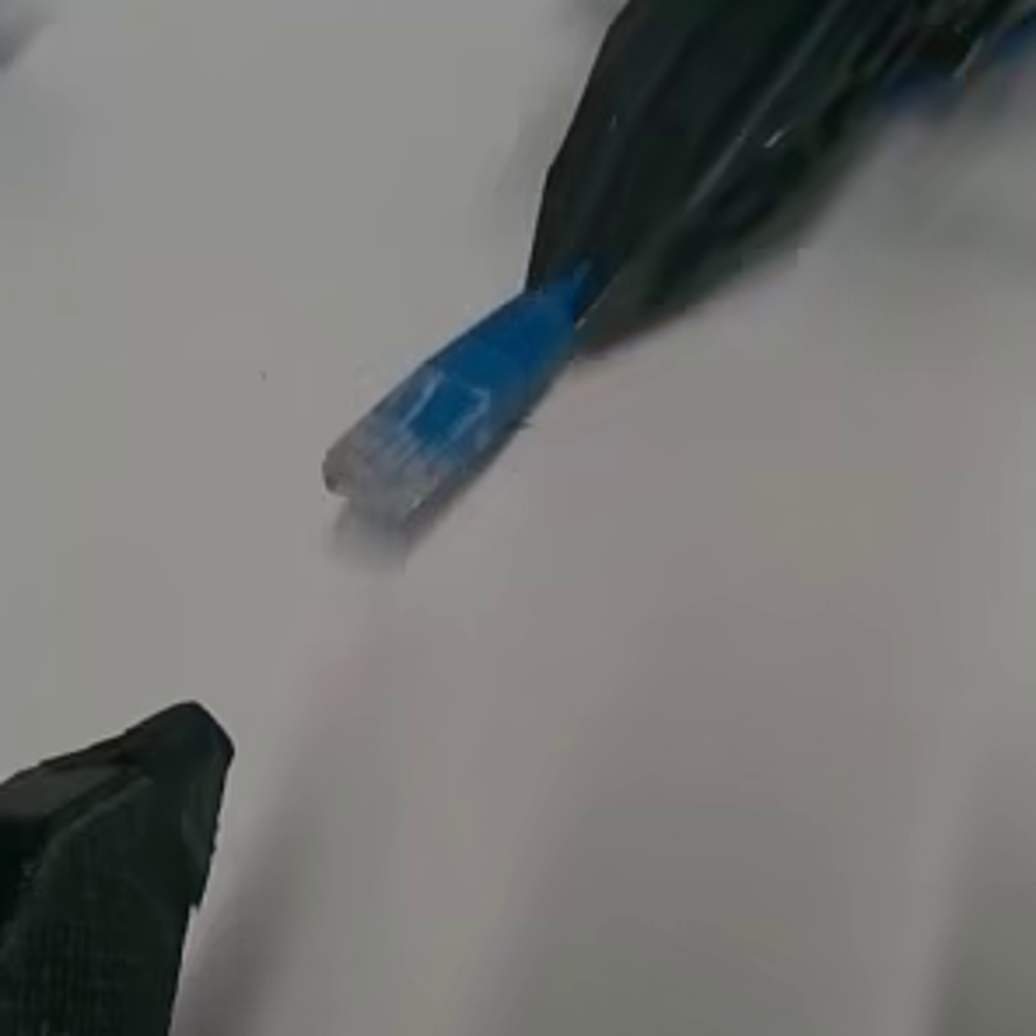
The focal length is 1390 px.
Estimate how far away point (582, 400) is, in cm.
18.9
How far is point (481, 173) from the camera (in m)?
0.22
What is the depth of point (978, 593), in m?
0.17
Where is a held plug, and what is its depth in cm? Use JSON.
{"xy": [446, 411], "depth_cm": 17.5}
